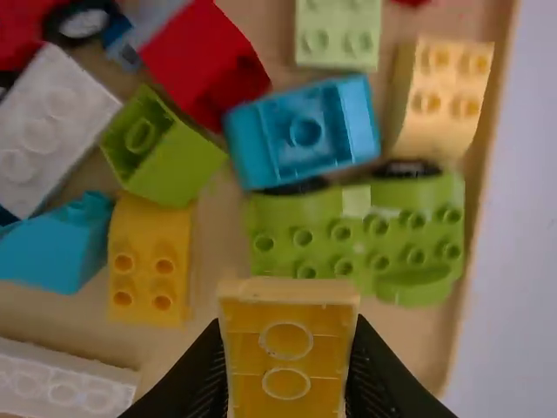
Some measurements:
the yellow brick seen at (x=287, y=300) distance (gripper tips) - 27 mm
